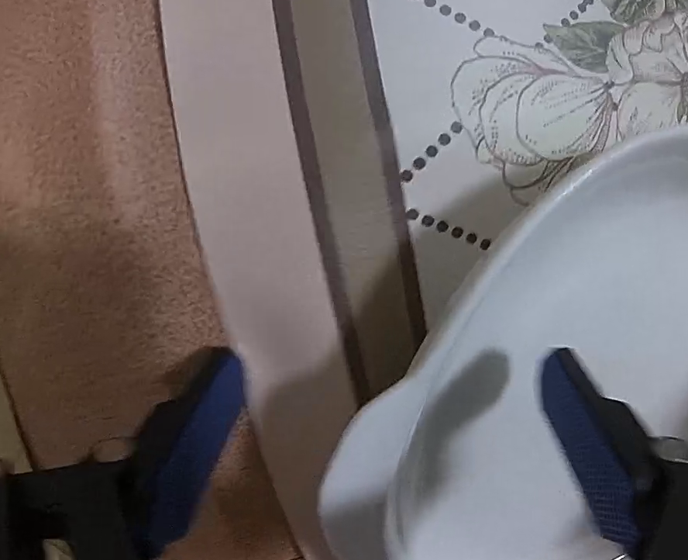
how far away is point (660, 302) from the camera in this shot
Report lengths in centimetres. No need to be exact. 13 cm
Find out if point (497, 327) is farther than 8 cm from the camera yes
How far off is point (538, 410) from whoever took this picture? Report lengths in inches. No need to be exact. 5 in
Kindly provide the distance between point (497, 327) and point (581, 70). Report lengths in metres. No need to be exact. 0.08 m
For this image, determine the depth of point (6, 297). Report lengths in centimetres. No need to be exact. 11 cm
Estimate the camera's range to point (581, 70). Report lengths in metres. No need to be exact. 0.12 m
